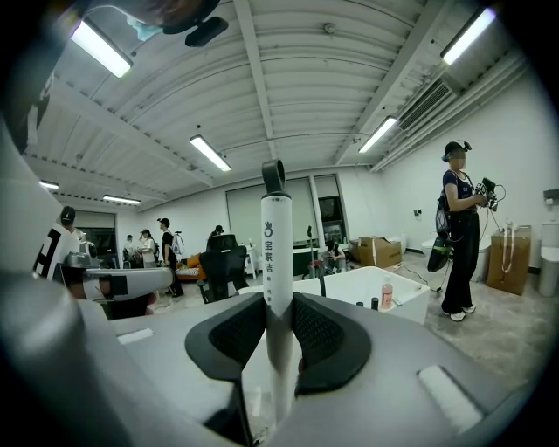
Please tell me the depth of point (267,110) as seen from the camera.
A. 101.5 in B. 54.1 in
B
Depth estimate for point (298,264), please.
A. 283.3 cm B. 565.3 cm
A
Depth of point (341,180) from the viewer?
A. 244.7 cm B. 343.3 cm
B
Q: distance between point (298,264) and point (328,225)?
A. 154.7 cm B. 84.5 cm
A
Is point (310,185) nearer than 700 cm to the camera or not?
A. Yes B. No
A
